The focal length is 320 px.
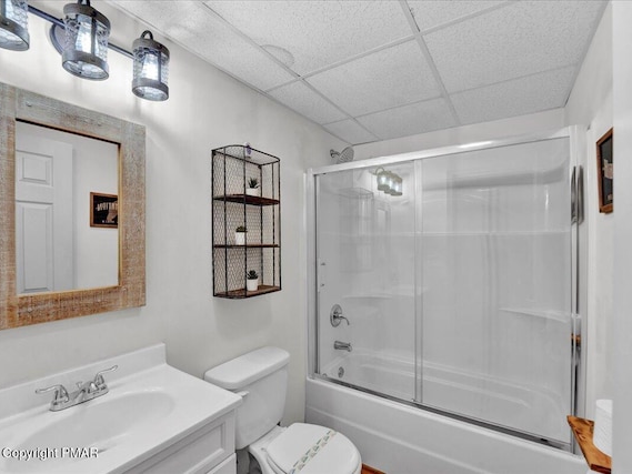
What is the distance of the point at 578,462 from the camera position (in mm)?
1446

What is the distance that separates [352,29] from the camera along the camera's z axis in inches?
51.9

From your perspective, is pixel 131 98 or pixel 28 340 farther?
pixel 131 98

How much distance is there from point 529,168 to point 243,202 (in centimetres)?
160

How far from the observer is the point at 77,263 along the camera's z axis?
1.11 meters

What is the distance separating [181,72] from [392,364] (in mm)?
2219

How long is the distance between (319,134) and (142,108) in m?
1.36

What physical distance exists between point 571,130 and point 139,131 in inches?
74.9

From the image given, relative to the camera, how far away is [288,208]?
2.12 metres

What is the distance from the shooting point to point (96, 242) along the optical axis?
1.16 metres

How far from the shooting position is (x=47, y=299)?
3.37ft

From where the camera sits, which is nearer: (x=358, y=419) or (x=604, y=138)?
(x=604, y=138)

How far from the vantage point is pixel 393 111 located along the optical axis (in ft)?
7.01

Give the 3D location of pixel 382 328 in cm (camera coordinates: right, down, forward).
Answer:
(49, 68, 238)

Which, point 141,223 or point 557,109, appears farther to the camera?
point 557,109

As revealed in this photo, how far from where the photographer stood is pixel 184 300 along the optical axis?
1468mm

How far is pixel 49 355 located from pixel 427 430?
5.90 feet

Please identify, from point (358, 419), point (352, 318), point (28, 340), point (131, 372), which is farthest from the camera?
point (352, 318)

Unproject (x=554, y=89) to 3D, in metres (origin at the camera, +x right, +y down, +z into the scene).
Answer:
(1.36, -0.84, 1.83)

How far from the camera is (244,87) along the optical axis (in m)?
1.79

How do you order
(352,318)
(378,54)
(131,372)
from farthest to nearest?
(352,318), (378,54), (131,372)

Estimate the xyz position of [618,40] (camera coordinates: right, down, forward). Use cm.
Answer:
(47, -31, 50)

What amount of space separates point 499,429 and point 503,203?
4.14ft
